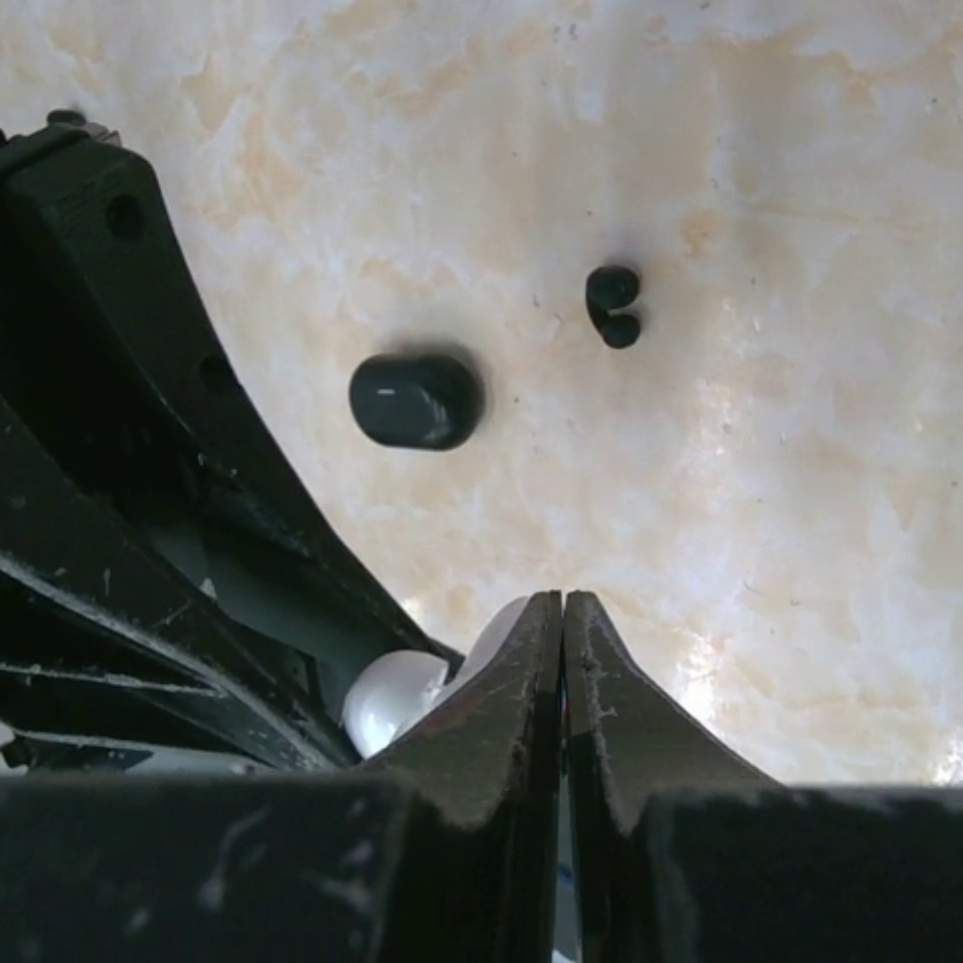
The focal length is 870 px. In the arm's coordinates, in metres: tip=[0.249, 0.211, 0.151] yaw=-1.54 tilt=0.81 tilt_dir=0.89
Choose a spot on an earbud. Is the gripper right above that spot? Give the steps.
Earbud: at (612, 305)
Where the gripper would land: (868, 421)
Offset right in the image ≈ -0.084 m
Offset up in the image ≈ 0.025 m
Image right, in the arm's axes = (cos(yaw), sin(yaw)) = (cos(-1.54), sin(-1.54)) = (0.031, -1.000)
Image up, in the arm's axes = (-sin(yaw), cos(yaw)) = (1.000, 0.031)
Move = offset right * image right + offset up * image up = -0.084 * (0.031, -1.000) + 0.025 * (1.000, 0.031) = (0.022, 0.085) m
New position = tip + move = (0.249, 0.211) + (0.022, 0.085) = (0.271, 0.296) m
Length of the move = sqrt(0.022^2 + 0.085^2) = 0.088 m
Lined up (within 0.02 m)? 0.088 >= 0.02, so no
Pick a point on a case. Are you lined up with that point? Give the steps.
Case: at (414, 400)
Where the gripper would land: (868, 421)
Offset right in the image ≈ -0.171 m
Offset up in the image ≈ -0.021 m (measured parallel to the ground, though from here the point appears above the landing spot)
Image right, in the arm's axes = (cos(yaw), sin(yaw)) = (cos(-1.54), sin(-1.54)) = (0.031, -1.000)
Image up, in the arm's axes = (-sin(yaw), cos(yaw)) = (1.000, 0.031)
Move = offset right * image right + offset up * image up = -0.171 * (0.031, -1.000) + (-0.021) * (1.000, 0.031) = (-0.026, 0.170) m
New position = tip + move = (0.249, 0.211) + (-0.026, 0.170) = (0.223, 0.381) m
Length of the move = sqrt((-0.026)^2 + 0.170^2) = 0.172 m
Lined up (within 0.02 m)? 0.172 >= 0.02, so no
